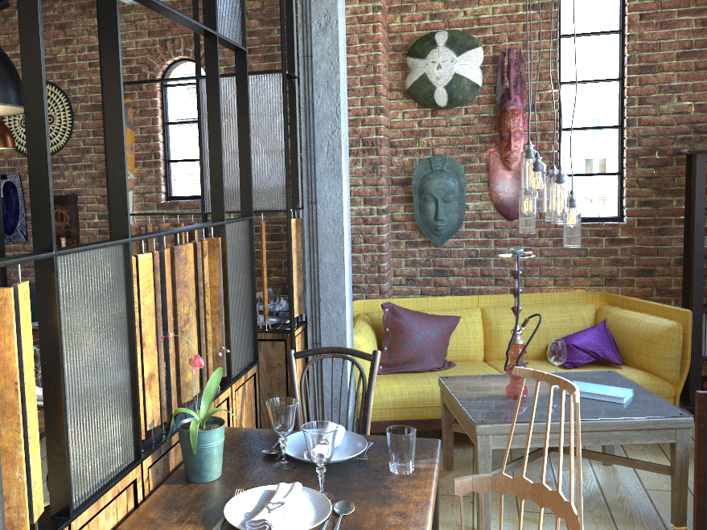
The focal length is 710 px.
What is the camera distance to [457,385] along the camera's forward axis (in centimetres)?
366

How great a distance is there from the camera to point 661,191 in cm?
479

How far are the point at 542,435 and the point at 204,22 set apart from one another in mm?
2186

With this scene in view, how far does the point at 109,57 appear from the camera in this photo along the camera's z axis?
175 centimetres

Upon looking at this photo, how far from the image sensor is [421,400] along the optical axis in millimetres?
4072

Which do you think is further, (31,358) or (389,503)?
(389,503)

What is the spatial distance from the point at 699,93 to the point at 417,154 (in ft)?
5.86

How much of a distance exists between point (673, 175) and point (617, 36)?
0.99 m

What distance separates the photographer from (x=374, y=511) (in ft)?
5.95

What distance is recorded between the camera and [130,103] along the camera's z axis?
17.5 ft

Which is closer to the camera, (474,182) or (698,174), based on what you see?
(698,174)

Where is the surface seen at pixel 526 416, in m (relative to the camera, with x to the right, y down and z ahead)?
(0.75, 0.66, 3.19)

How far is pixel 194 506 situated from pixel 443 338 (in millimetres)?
2766

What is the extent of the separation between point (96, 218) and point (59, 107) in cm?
92

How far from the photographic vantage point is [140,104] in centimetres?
531

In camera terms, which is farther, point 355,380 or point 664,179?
point 664,179

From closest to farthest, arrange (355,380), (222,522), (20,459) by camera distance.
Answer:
(20,459) < (222,522) < (355,380)

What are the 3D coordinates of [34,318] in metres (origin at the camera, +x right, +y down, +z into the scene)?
(-2.52, 0.43, 5.40)

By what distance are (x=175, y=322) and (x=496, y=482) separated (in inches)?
43.2

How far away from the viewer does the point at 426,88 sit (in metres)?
4.84

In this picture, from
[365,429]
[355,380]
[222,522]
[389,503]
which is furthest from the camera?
[355,380]

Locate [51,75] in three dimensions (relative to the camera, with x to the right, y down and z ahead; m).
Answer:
(-2.39, -1.51, 5.40)

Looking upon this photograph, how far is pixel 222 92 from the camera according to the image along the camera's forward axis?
339 cm
